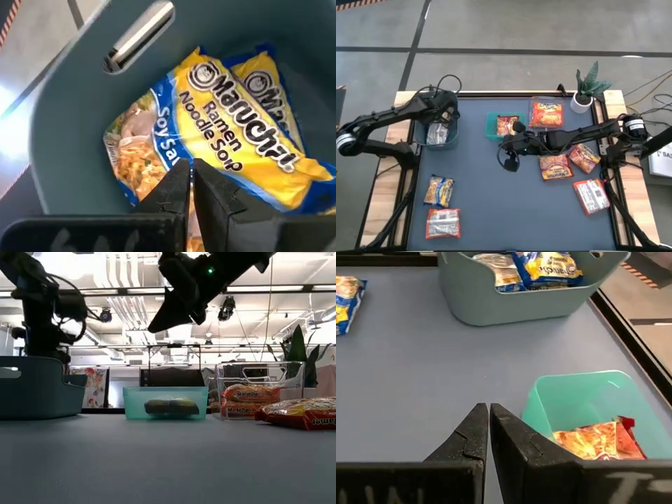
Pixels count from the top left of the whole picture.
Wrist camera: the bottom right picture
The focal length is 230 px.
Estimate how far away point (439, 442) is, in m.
0.253
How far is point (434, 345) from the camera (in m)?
0.328
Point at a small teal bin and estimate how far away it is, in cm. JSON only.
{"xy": [577, 392], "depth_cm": 27.9}
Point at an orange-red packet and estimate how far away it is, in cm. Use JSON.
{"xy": [596, 441], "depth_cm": 23.7}
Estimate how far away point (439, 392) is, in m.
0.287
